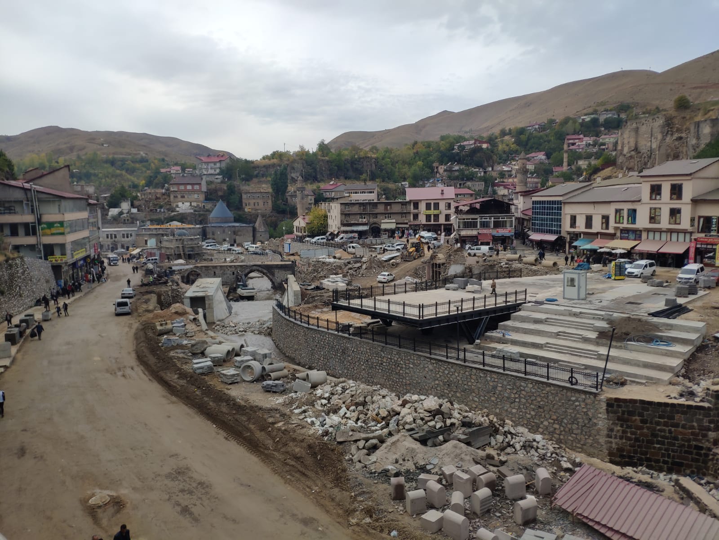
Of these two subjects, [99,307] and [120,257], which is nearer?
[99,307]

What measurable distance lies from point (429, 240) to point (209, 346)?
34.4 m

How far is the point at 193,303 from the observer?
128ft

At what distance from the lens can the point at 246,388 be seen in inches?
799

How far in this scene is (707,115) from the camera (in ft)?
191

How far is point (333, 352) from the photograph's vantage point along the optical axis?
25.1m

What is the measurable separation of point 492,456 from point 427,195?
2082 inches

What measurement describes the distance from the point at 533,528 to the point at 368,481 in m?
4.20

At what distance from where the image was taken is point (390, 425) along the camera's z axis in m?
16.5

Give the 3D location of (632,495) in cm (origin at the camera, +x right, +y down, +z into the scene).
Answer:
(638, 525, 1184)

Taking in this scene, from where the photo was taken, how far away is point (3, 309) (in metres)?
29.0

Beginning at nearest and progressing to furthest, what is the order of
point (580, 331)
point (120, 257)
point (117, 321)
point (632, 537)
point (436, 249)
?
point (632, 537), point (580, 331), point (117, 321), point (436, 249), point (120, 257)

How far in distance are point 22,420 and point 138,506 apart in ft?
24.5

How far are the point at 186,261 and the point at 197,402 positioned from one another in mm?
47019

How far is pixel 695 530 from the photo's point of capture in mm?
10578

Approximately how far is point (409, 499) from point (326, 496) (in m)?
2.25

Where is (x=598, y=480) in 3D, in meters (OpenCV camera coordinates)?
(5.92, 5.20, 12.55)

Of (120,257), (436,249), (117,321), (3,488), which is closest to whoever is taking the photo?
(3,488)

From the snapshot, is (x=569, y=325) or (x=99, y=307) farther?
(x=99, y=307)

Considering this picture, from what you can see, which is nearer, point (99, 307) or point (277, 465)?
point (277, 465)

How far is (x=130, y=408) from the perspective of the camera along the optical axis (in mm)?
18062

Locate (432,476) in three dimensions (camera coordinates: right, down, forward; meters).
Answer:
(1.88, 5.26, 12.96)

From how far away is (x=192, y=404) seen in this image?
18.6 meters
